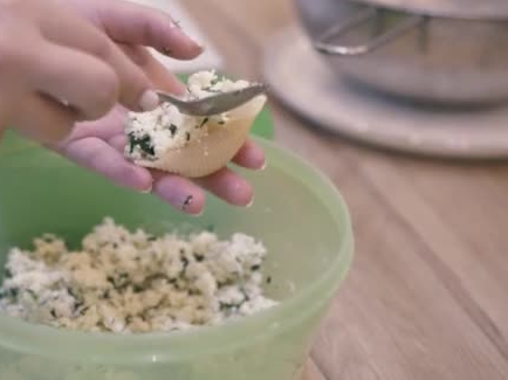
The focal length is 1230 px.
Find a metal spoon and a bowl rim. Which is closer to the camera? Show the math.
Metal spoon: pixel (214, 101), depth ≈ 59.5 cm
Bowl rim: pixel (128, 343), depth ≈ 53.5 cm
Depths: 53.5 < 59.5
Closer to the camera: bowl rim
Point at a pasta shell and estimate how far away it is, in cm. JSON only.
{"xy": [211, 145], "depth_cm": 62.4}
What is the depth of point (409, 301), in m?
0.704
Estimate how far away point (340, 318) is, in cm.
69.2
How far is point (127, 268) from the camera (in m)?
0.680
